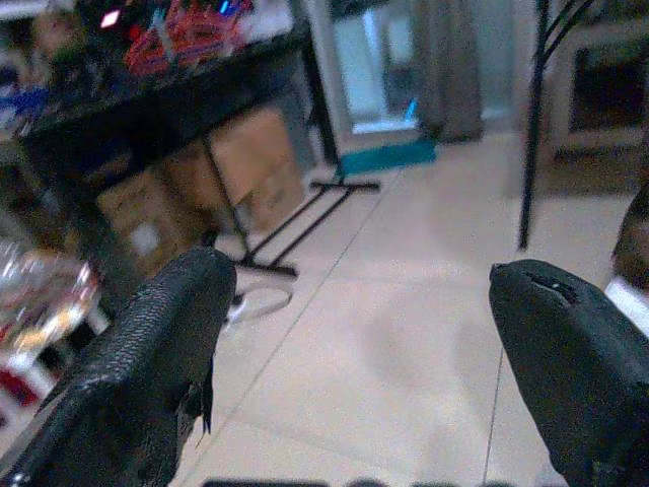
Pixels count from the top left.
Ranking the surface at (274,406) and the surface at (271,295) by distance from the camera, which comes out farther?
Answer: surface at (271,295)
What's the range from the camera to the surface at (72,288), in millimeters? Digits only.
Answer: 1008
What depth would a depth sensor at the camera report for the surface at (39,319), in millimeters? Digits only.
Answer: 957
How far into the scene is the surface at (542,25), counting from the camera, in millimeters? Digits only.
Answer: 892
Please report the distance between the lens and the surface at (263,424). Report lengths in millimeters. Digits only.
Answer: 927
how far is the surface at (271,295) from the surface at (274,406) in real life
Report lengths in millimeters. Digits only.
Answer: 415
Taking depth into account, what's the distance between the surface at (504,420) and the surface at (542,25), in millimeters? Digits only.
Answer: 833
